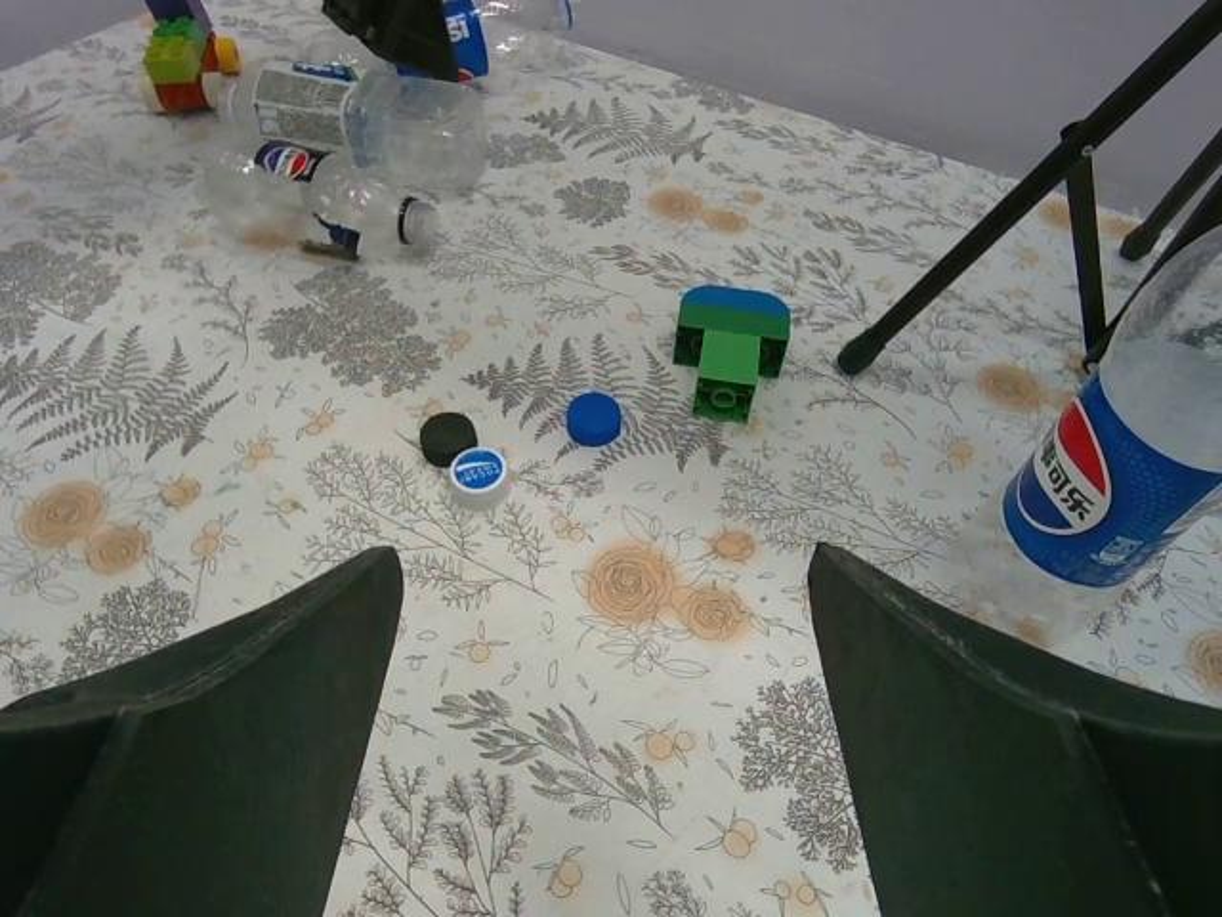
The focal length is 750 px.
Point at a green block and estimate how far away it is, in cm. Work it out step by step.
Pixel: (728, 381)
Opposite edges: (722, 418), (733, 333)
Span in the image = sqrt((733 - 722)^2 + (418 - 333)^2) = 86 px
Actual span: about 4.8 cm
Depth = focal length * actual span / span in the image = 750 * 4.8 / 86 = 41.9 cm
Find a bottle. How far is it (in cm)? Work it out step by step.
Pixel: (417, 128)
Opposite edges: (226, 94), (485, 146)
Span in the image = sqrt((485 - 226)^2 + (146 - 94)^2) = 264 px
Actual span: about 18.6 cm
Depth = focal length * actual span / span in the image = 750 * 18.6 / 264 = 52.8 cm
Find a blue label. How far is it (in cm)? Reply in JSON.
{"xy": [1096, 501], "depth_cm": 26.0}
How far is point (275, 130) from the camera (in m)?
0.524
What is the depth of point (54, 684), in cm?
32.4
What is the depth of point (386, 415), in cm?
42.2
